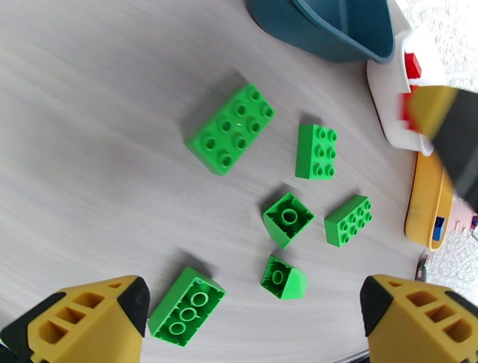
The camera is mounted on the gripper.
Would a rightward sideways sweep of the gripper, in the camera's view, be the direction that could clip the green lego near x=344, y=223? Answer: yes
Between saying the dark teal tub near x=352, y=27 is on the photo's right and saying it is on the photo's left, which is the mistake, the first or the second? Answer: the second
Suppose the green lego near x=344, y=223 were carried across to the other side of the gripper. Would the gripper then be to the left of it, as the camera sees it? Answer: no
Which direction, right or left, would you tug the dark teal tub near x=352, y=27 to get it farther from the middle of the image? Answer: right
